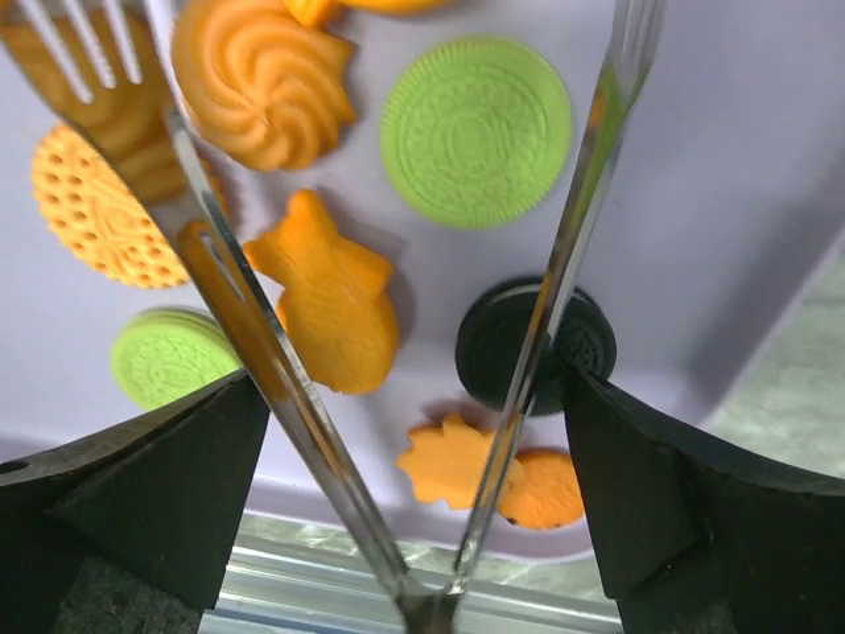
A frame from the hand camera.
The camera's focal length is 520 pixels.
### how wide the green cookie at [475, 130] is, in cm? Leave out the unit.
4.5

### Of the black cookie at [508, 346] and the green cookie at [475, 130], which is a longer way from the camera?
black cookie

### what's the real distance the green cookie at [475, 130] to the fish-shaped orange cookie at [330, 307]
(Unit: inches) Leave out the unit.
2.3

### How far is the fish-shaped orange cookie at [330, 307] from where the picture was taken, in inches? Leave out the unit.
5.5

